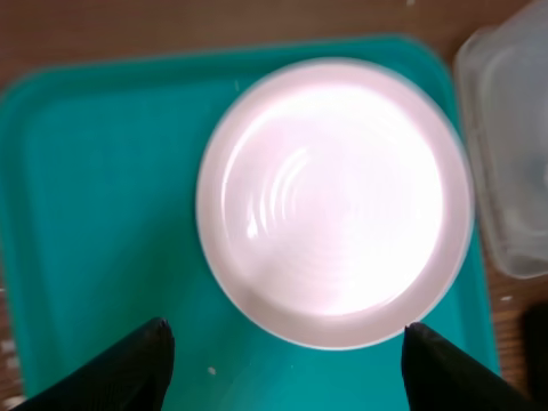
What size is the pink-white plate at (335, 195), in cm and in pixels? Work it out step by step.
Actual size ≈ 18.5 cm
Edge pixels: (335, 59), (335, 348)
Apparent size = 348 − 59 = 289 px
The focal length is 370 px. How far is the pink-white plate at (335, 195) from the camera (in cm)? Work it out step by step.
Distance from the camera = focal length × actual size / apparent size = 370 × 18.5 / 289 = 23.7 cm
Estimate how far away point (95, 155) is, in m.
0.23
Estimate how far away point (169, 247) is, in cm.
23.9
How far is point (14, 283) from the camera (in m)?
0.21
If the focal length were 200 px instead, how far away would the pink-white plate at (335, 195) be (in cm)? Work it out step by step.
Distance from the camera = focal length × actual size / apparent size = 200 × 18.5 / 289 = 12.8 cm
